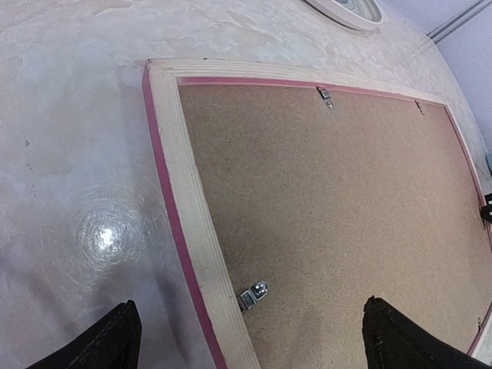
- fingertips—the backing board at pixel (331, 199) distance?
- Distance is 9cm.
